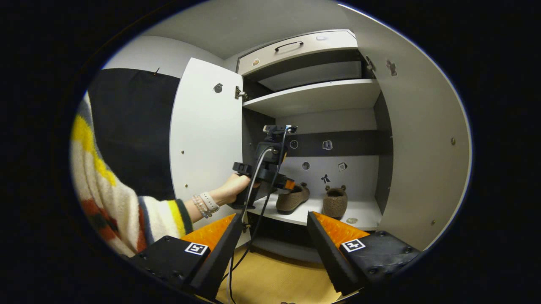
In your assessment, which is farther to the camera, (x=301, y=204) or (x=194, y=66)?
(x=301, y=204)

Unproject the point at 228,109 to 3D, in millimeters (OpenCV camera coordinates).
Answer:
(-152, -181, 428)

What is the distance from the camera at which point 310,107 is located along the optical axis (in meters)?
0.525

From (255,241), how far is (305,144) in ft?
1.814

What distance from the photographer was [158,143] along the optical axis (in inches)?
27.37

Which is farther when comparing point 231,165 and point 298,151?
point 298,151

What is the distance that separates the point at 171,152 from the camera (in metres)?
0.267

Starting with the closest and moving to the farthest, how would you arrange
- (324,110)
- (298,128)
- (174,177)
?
(174,177), (324,110), (298,128)

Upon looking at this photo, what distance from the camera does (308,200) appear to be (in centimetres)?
54.0

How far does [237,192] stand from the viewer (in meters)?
0.301

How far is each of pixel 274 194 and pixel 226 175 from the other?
312 mm

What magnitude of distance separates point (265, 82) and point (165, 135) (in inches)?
32.16

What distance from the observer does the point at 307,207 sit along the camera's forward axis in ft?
1.541

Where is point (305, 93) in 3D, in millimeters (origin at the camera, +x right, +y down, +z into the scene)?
(112, -232, 385)

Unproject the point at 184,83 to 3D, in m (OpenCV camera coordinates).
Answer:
(-0.255, -0.238, 0.275)

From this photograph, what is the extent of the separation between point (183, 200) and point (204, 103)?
1.068ft

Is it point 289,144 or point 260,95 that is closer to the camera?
point 260,95

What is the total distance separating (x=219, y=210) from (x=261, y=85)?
654mm

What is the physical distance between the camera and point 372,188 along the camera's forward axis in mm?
447

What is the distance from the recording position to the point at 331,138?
0.559 meters

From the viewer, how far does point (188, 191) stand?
299 millimetres

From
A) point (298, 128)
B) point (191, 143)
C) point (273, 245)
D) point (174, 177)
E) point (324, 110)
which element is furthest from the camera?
point (298, 128)

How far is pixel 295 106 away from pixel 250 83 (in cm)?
24.4
